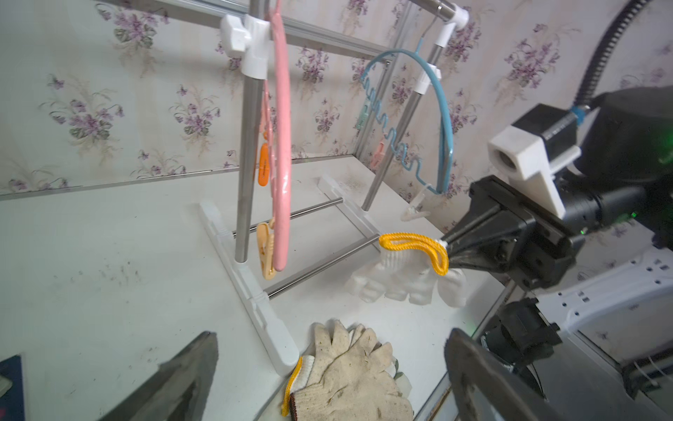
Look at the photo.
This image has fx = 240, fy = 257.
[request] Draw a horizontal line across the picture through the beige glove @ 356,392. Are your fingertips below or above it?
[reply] above
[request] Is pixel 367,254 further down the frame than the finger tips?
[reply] no
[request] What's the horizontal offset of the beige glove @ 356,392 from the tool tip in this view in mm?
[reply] right: 38 mm
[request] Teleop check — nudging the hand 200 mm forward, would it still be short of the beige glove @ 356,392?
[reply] no
